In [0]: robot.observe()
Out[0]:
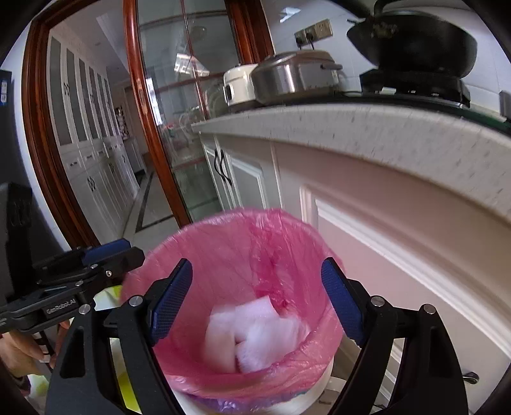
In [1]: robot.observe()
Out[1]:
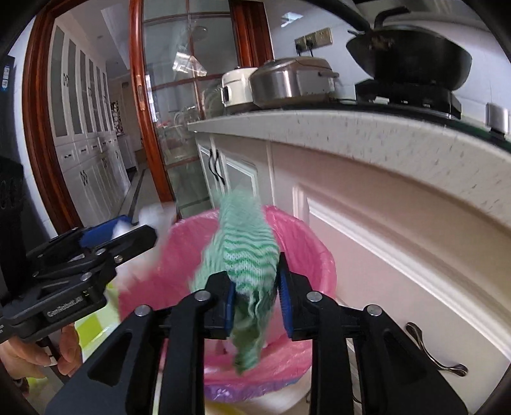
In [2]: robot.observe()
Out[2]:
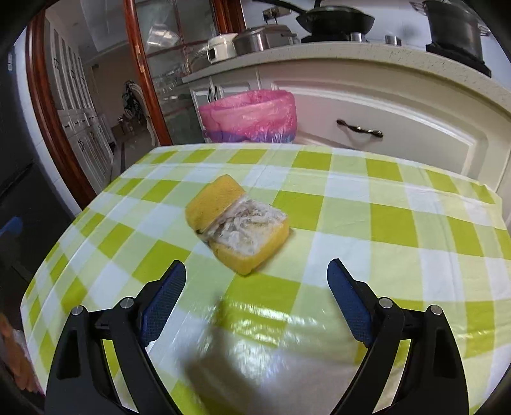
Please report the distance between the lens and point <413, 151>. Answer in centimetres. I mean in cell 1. Approx. 9.9 cm
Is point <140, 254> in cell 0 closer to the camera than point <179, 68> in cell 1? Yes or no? Yes
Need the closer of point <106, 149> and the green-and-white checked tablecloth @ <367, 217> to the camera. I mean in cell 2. The green-and-white checked tablecloth @ <367, 217>
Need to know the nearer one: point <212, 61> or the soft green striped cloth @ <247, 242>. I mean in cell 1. The soft green striped cloth @ <247, 242>
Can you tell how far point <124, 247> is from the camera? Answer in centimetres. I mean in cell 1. Approx. 11.0 cm
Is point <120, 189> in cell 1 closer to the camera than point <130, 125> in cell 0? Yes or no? Yes
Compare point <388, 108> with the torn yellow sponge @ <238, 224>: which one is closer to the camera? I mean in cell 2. The torn yellow sponge @ <238, 224>
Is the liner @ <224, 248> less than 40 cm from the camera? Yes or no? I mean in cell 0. Yes
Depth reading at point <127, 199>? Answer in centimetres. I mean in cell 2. Approx. 30.9 cm
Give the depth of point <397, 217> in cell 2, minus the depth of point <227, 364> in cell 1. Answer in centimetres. 7.4 cm
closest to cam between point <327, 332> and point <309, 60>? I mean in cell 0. Point <327, 332>
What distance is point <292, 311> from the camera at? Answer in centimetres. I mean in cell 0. Approx. 28.8 cm
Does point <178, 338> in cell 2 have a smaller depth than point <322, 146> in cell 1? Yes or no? Yes
